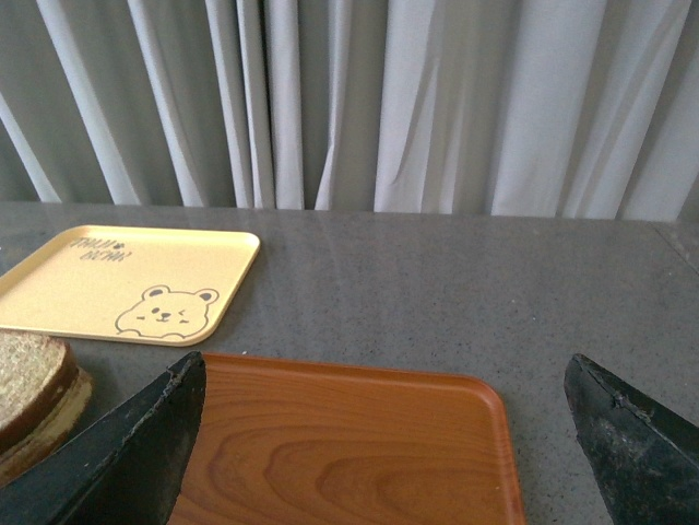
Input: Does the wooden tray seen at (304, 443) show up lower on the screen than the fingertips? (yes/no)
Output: Yes.
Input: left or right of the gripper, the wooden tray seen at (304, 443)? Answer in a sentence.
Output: To grasp the wooden tray seen at (304, 443), the jaws have to slide left.
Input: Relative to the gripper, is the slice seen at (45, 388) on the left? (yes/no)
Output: Yes.
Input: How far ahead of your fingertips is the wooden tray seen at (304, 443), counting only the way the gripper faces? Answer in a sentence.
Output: Looking down the gripper's axis, the fingertips are behind the wooden tray seen at (304, 443) by 159 mm.
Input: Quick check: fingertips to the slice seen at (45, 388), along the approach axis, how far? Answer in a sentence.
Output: Looking down the gripper's axis, the fingertips are behind the slice seen at (45, 388) by 152 mm.
